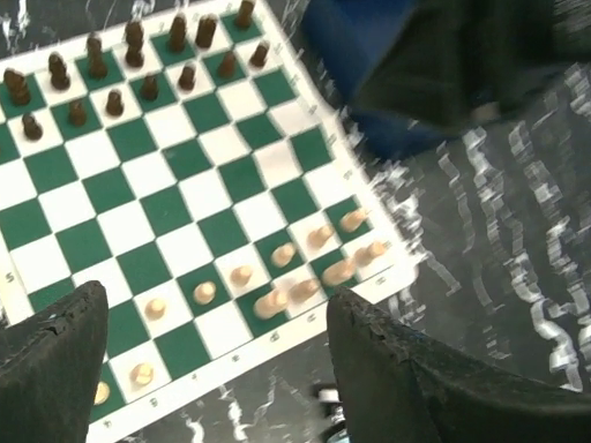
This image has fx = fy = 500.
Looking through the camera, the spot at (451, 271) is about 49 centimetres away.
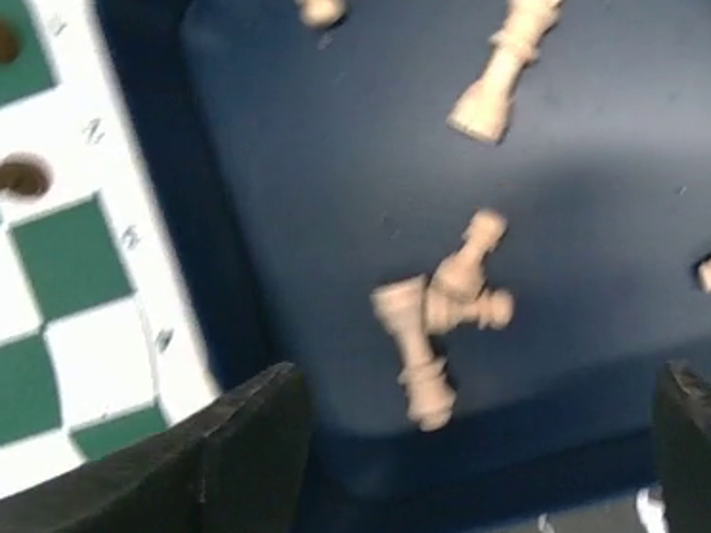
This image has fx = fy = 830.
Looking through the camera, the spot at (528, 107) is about 26 centimetres away.
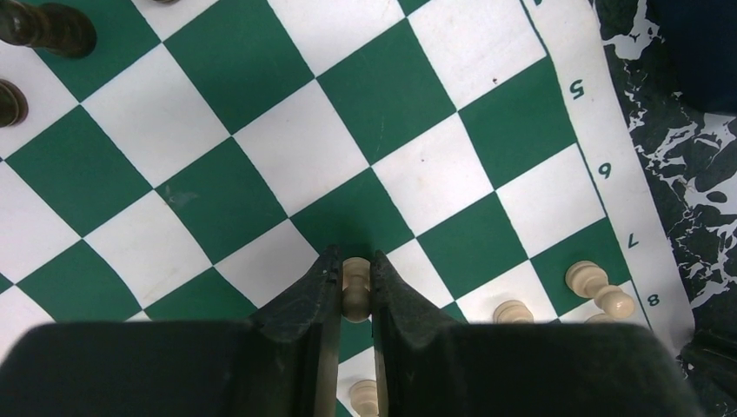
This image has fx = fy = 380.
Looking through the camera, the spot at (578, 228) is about 16 centimetres away.
